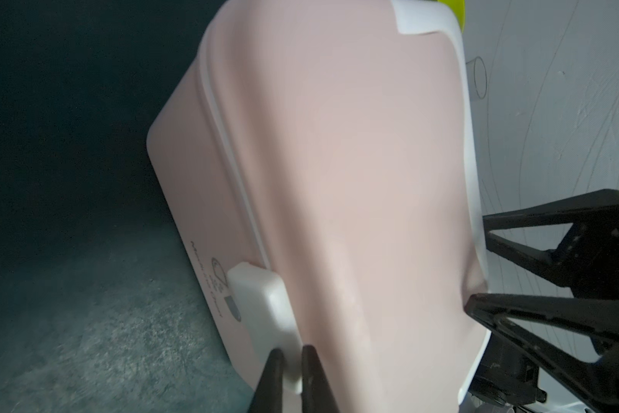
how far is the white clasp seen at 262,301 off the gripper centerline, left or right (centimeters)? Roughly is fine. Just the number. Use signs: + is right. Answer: -1
